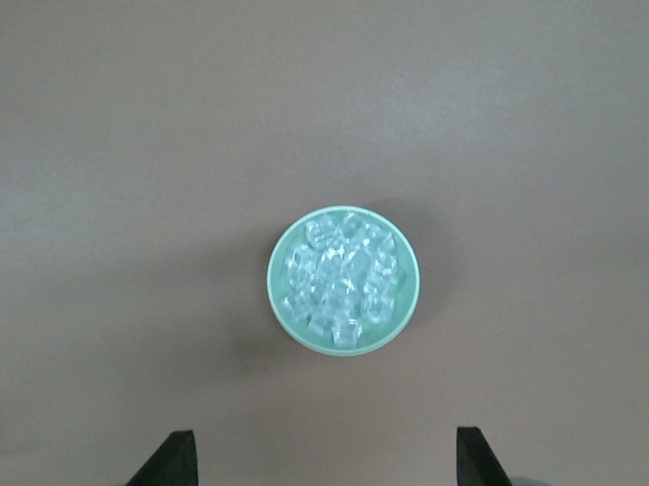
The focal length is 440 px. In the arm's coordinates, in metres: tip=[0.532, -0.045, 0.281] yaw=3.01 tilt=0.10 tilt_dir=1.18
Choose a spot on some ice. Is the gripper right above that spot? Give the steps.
Ice: pixel (343, 281)
Spot straight below the gripper: (348, 284)
Offset right in the picture ≈ -0.004 m
Offset up in the picture ≈ 0.003 m
Picture right, in the arm's axes = (cos(yaw), sin(yaw)) = (cos(3.01), sin(3.01)) = (-0.991, 0.131)
Picture up, in the arm's axes = (-sin(yaw), cos(yaw)) = (-0.131, -0.991)
Move = offset right × picture right + offset up × picture up = -0.004 × (-0.991, 0.131) + 0.003 × (-0.131, -0.991) = (0.004, -0.003) m
Target = tip + move = (0.532, -0.045) + (0.004, -0.003) = (0.536, -0.048) m
Distance to move = √(0.004² + (-0.003)²) = 0.005 m
Lined up (within 0.02 m)? 0.005 < 0.02, so yes
